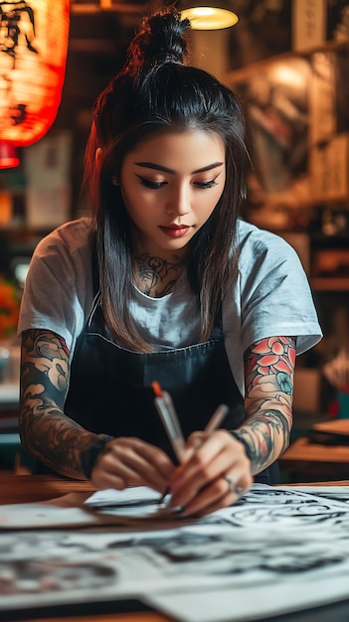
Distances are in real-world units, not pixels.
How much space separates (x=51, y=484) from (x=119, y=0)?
326 cm

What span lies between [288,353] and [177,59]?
1.85 feet

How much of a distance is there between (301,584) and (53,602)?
0.26 meters

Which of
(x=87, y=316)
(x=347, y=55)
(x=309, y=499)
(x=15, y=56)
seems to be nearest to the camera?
(x=309, y=499)

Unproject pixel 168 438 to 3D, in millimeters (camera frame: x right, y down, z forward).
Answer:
(-11, 244, 1715)

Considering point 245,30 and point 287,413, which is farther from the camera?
point 245,30

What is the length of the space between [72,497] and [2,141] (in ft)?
4.58

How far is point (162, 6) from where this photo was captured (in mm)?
1762

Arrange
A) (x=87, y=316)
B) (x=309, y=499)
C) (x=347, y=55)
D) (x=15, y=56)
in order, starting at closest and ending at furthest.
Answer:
(x=309, y=499) → (x=87, y=316) → (x=15, y=56) → (x=347, y=55)

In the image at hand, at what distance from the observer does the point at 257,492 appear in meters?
1.45

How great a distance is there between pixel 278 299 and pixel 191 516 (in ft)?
1.67

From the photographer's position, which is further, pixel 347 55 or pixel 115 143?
pixel 347 55

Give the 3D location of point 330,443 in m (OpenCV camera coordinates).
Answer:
(0.39, 0.33, 2.24)

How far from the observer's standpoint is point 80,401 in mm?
1744

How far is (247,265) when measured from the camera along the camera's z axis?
1688 millimetres

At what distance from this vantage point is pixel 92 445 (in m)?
1.33

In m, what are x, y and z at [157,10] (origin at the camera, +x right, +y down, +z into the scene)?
(-0.03, -0.58, 1.73)

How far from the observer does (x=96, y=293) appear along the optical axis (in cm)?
167

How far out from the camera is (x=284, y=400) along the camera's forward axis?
1.53 metres

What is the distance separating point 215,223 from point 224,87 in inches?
9.7

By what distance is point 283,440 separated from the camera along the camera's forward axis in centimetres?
145

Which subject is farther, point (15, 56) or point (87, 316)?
point (15, 56)

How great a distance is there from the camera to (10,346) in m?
3.97
